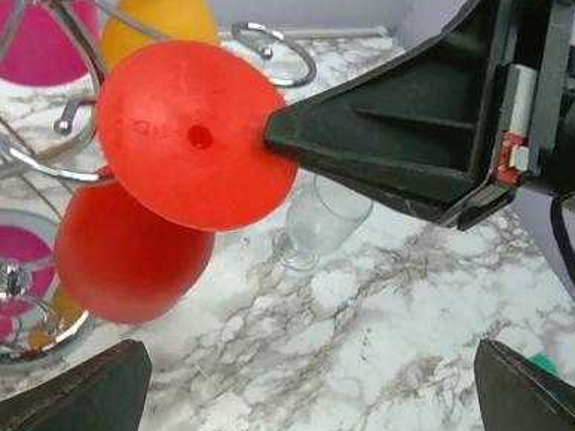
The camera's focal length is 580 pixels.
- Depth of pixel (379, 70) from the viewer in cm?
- The camera is 23.5 centimeters from pixel (379, 70).
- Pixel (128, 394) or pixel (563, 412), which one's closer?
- Pixel (563, 412) is nearer the lens.
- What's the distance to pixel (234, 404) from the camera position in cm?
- 52.8 centimeters from the camera.
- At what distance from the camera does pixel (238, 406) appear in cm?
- It's about 52.9 centimeters away.
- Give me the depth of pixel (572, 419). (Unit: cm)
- I'd say 8.5 centimeters.
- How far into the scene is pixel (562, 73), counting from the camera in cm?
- Its depth is about 21.8 centimeters.
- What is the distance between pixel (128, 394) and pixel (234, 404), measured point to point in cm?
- Just about 41.6 centimeters.
